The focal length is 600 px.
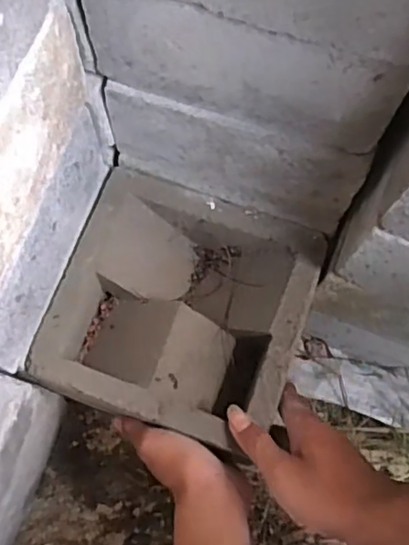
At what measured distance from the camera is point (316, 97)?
1.247ft

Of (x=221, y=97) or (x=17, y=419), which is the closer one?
(x=221, y=97)

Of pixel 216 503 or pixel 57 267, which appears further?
pixel 57 267

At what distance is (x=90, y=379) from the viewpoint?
47.1 centimetres

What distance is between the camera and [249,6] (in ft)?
1.069

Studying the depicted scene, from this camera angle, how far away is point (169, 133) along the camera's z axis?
469 millimetres

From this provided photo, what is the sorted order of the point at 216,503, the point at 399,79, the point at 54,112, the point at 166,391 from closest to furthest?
the point at 399,79
the point at 54,112
the point at 216,503
the point at 166,391

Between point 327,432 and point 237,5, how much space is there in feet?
0.924

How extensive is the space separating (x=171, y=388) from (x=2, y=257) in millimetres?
179

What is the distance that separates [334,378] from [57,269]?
0.330 m

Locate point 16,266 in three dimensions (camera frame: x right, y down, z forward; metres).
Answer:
(-0.130, -0.004, 0.408)

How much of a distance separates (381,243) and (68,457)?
42.2 centimetres

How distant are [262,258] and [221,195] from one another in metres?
0.065

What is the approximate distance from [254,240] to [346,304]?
10.3 centimetres

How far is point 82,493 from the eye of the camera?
0.634 metres

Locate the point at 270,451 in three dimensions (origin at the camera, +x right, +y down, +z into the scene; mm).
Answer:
(45, 125, 419)

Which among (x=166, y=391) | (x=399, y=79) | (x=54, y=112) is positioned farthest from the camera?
(x=166, y=391)

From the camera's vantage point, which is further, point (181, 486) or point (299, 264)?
point (299, 264)

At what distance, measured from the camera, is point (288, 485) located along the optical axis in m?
0.402

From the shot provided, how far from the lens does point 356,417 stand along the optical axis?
647mm

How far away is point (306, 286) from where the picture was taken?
50.1 centimetres

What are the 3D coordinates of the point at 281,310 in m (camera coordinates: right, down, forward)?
(0.062, 0.031, 0.492)

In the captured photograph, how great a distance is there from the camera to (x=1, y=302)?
0.401m
